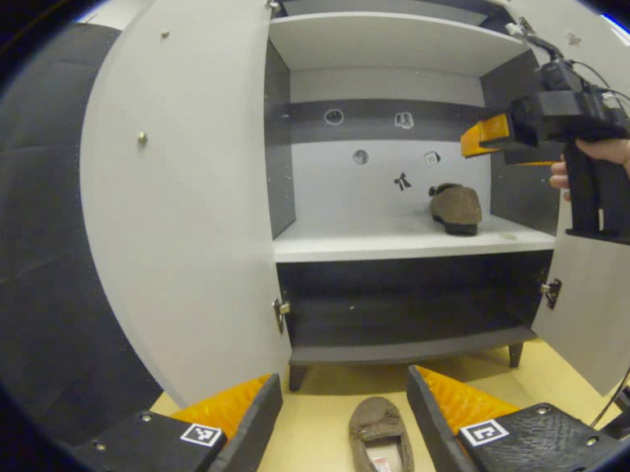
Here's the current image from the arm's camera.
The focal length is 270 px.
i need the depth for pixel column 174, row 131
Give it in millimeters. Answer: Roughly 145 millimetres.
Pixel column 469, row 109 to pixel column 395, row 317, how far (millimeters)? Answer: Best guess: 536 millimetres.
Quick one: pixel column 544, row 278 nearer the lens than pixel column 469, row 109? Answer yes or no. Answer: yes
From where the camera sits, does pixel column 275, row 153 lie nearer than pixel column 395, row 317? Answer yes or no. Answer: yes
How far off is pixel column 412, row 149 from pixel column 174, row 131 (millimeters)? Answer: About 460 millimetres apart.
